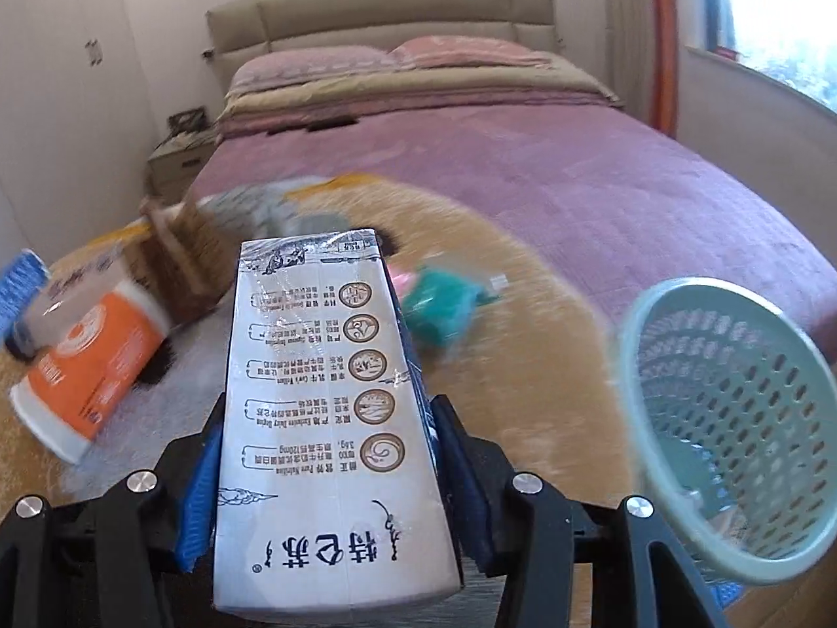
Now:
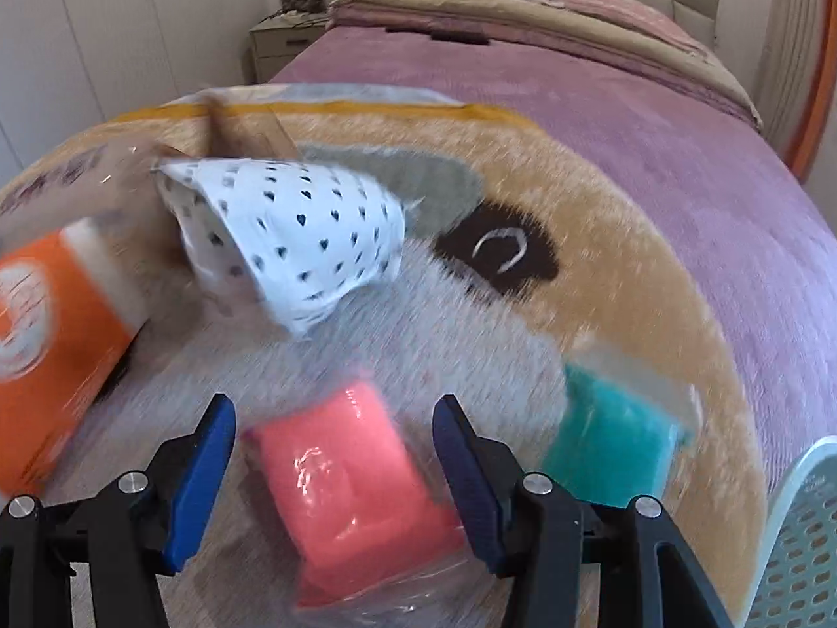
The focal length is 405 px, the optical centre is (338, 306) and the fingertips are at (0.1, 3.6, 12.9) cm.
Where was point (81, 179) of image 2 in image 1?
[113, 265]
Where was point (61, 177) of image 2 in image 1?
[95, 268]
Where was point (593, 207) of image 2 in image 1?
[419, 210]
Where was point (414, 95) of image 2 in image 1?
[299, 183]
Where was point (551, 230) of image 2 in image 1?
[392, 230]
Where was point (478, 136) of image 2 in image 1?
[343, 195]
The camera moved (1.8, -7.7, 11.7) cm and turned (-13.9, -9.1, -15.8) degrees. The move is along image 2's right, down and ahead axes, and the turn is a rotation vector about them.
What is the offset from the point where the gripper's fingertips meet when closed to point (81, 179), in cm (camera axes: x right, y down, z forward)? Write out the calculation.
In image 1: (113, 265)
Lens distortion: too large to triangulate
Depth by eye ≈ 16.1 cm
Right of the camera ≈ -12.5 cm
Down from the camera ≈ -6.2 cm
From the fingertips = (right, down, depth) − fingertips = (-12.5, -6.2, 16.1) − (0.1, 3.6, 12.9) = (-12.6, -9.8, 3.2) cm
If I closed now, would that point be between the fingertips? no
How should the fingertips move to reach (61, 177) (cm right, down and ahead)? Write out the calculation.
In image 1: (95, 268)
Lens distortion: too large to triangulate
Depth by eye ≈ 16.4 cm
Right of the camera ≈ -14.2 cm
Down from the camera ≈ -6.6 cm
From the fingertips = (right, down, depth) − fingertips = (-14.2, -6.6, 16.4) − (0.1, 3.6, 12.9) = (-14.3, -10.2, 3.5) cm
If I closed now, would that point be between the fingertips? no
